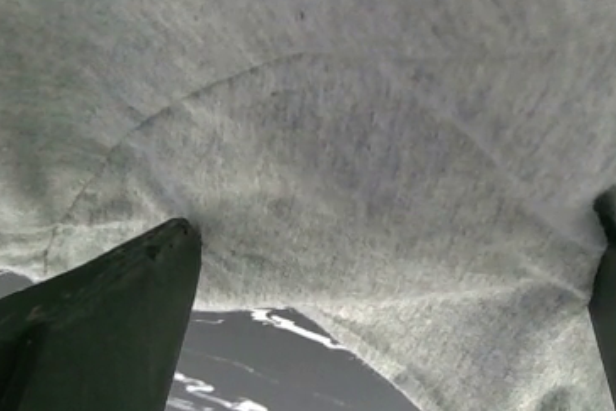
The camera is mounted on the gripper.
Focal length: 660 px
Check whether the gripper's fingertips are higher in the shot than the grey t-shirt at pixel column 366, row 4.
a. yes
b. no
b
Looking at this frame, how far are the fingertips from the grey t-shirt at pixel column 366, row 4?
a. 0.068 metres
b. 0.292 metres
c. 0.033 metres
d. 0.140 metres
a
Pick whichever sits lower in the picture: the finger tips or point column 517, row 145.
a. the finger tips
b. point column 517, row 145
a
